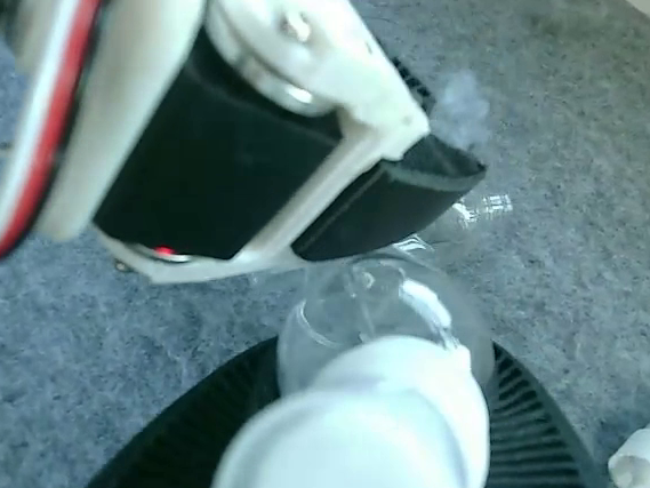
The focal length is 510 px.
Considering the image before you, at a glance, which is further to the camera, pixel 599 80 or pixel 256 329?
pixel 599 80

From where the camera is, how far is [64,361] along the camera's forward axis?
175 millimetres

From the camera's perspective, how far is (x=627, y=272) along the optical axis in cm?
24.7

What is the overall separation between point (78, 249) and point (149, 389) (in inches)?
2.46

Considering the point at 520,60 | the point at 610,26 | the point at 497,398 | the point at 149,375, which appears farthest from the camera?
the point at 610,26

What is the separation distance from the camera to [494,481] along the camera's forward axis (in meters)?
0.084

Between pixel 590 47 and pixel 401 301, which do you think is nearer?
pixel 401 301

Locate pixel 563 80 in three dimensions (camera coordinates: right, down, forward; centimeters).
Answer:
(15.4, -10.5, 33.1)

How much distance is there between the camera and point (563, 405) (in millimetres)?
201

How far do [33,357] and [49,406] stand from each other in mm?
18

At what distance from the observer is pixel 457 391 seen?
0.294 feet

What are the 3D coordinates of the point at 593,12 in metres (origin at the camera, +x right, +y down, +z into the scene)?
(0.206, -0.178, 0.393)

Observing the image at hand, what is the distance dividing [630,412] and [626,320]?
0.044 metres

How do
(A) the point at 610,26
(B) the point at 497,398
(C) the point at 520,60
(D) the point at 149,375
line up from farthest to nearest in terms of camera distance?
(A) the point at 610,26
(C) the point at 520,60
(D) the point at 149,375
(B) the point at 497,398

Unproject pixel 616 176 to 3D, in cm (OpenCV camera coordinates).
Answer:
(16.3, -3.8, 28.7)

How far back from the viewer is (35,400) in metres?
0.167

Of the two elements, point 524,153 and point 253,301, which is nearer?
point 253,301

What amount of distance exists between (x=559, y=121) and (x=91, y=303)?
0.269 metres

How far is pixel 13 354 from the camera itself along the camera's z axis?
173mm

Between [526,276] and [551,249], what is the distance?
24 mm

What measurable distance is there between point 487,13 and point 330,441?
0.362 meters

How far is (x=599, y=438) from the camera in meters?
0.195

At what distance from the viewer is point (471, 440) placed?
85 millimetres
